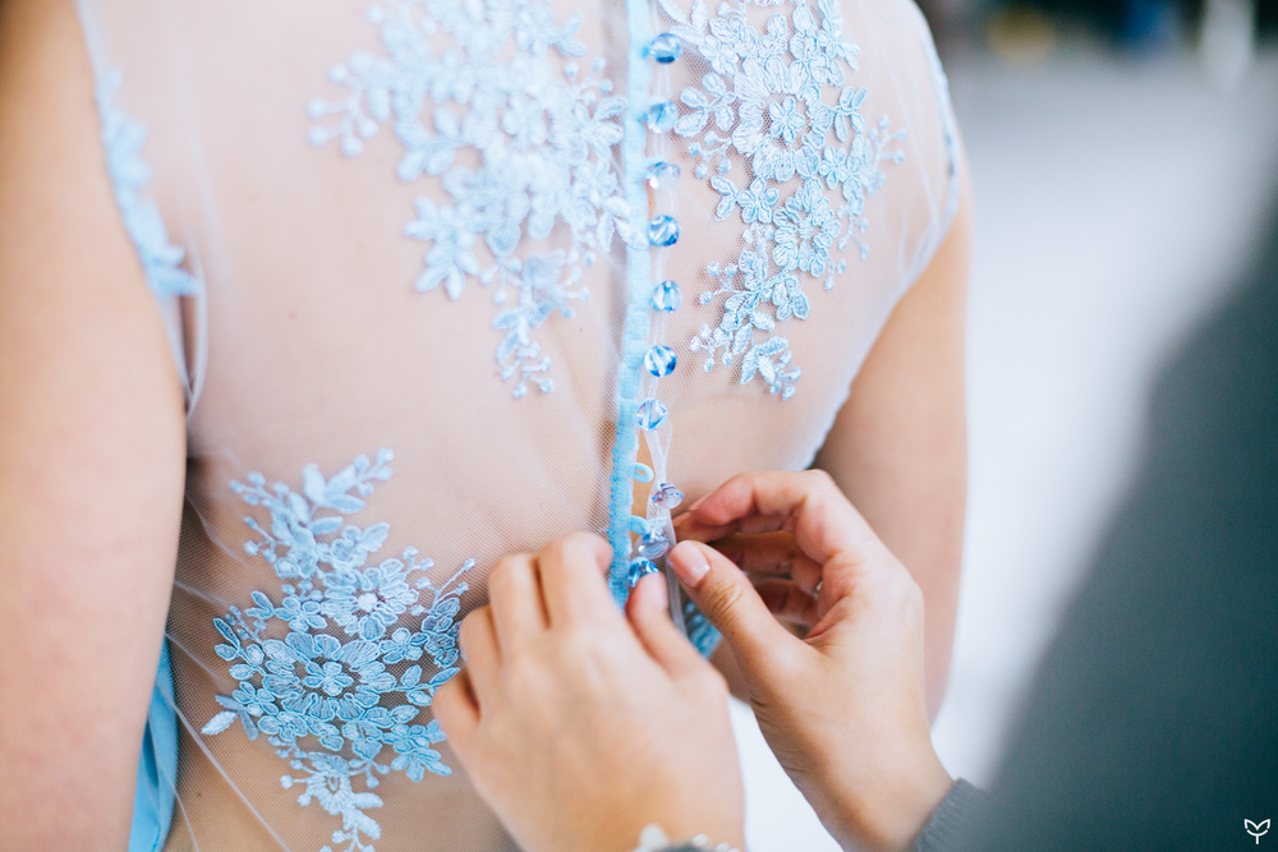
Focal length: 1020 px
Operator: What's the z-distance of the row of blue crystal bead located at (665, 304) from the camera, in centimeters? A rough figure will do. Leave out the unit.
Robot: 46
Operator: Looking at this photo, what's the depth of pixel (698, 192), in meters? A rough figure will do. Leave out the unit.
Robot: 0.46
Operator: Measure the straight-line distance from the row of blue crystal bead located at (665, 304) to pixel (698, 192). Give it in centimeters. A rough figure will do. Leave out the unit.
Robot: 6
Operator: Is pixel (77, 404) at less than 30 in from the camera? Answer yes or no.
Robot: Yes
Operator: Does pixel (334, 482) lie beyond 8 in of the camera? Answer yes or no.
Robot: Yes
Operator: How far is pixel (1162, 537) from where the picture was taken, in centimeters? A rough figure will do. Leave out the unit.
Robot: 30
